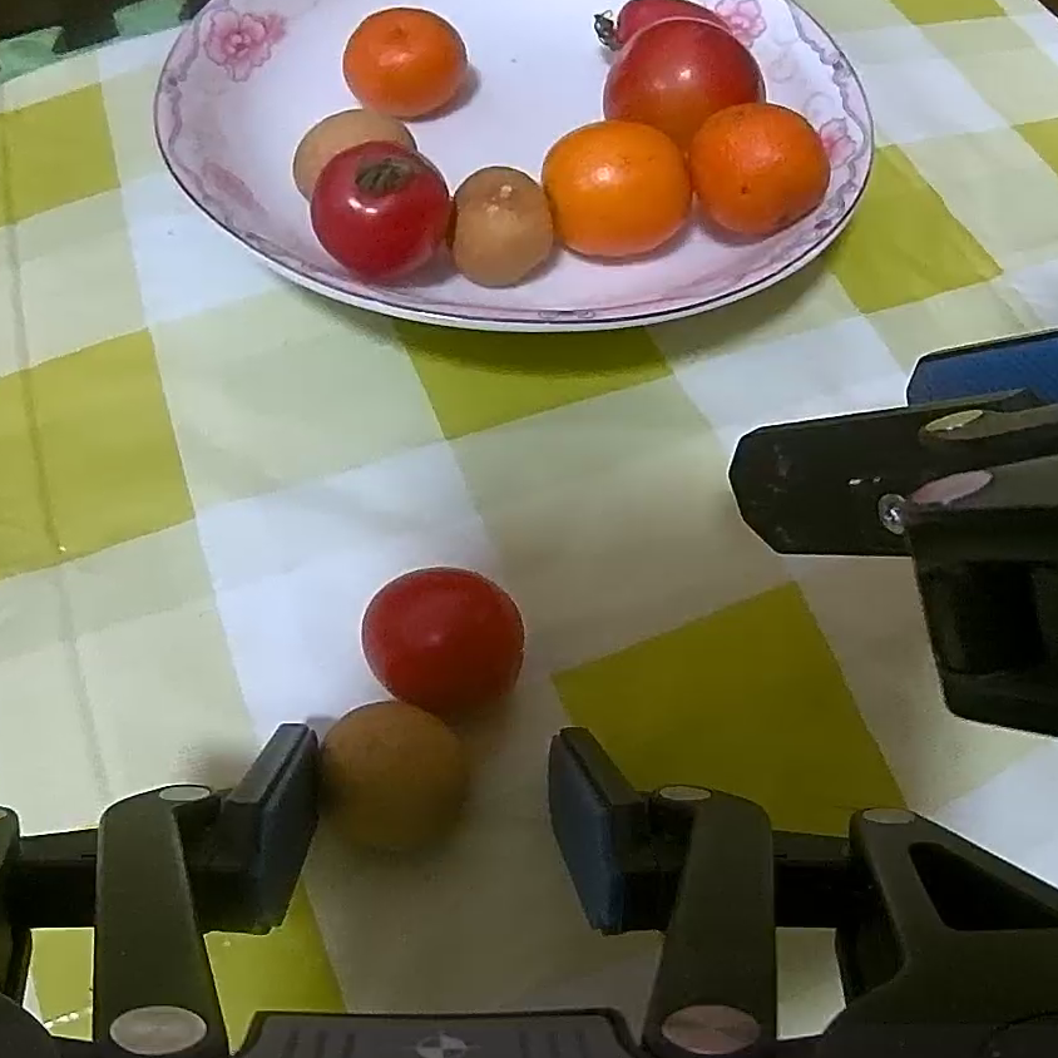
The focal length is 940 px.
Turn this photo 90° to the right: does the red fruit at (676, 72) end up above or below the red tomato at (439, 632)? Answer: below
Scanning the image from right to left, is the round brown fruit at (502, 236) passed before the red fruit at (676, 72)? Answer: no
